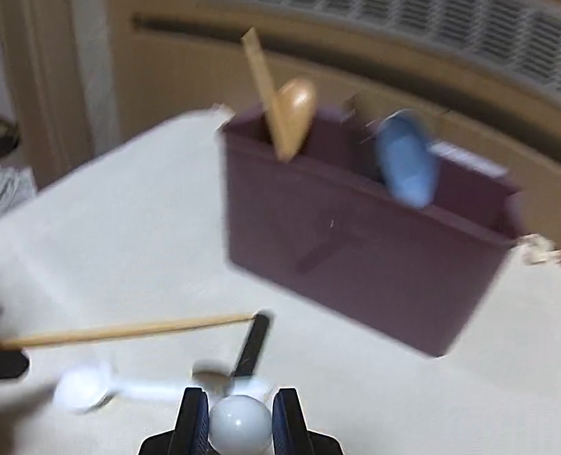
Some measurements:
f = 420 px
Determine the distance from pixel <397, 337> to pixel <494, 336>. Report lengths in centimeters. 8.1 centimeters.
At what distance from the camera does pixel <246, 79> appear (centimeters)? 47.0 centimeters.
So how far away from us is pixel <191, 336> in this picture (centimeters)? 25.6 centimeters.
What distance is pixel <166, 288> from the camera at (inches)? 11.2 inches.
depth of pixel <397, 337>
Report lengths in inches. 10.3 inches.
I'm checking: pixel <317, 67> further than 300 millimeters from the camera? Yes.
